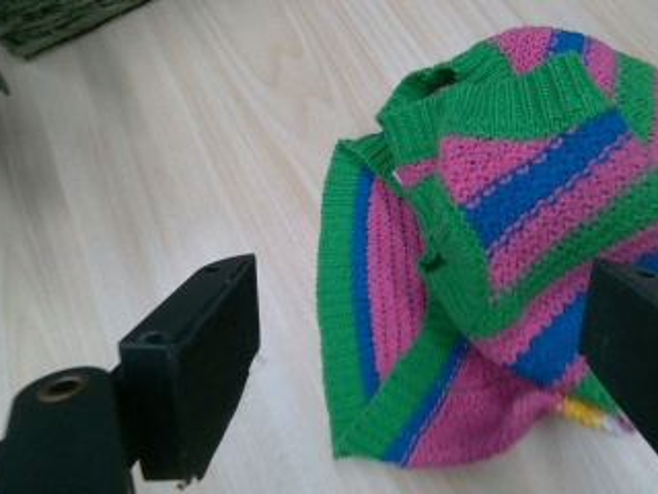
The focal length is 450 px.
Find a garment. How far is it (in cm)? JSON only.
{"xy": [517, 225], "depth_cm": 13.8}
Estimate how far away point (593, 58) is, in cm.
17.3
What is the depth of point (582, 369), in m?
0.145
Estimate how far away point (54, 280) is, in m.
0.228
